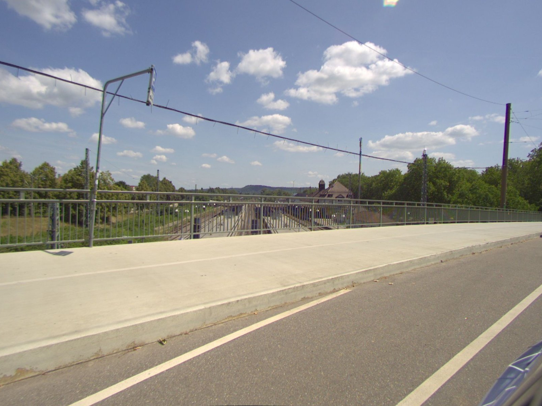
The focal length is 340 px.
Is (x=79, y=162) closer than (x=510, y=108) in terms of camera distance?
No

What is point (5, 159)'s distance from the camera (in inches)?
2555

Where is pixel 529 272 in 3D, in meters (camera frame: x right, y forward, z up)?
(5.71, 7.85, -1.48)

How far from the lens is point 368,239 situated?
35.4ft

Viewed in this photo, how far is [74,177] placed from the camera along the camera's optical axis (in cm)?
6381

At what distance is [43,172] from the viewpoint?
241ft

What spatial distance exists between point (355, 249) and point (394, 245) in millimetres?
1718

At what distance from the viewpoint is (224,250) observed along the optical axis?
24.5 ft

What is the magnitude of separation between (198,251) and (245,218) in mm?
3210

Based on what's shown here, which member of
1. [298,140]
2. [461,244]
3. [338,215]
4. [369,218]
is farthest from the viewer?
[369,218]

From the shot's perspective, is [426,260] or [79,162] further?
[79,162]

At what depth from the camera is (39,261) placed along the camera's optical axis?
5600 millimetres

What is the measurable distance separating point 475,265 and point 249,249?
18.5ft

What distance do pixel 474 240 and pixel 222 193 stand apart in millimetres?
9049

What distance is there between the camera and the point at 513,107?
3442 centimetres

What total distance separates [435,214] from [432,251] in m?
13.1

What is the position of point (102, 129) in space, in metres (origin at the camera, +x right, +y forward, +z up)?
(-3.72, 7.17, 1.57)

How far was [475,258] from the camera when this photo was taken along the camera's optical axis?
9734mm

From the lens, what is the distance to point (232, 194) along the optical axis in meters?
9.91

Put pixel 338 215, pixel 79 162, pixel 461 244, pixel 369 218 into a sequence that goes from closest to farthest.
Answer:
pixel 461 244
pixel 338 215
pixel 369 218
pixel 79 162

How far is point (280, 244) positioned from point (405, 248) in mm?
3428

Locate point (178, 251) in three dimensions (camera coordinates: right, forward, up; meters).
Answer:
(-1.97, 7.07, -1.00)

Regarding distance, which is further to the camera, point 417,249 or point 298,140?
point 298,140
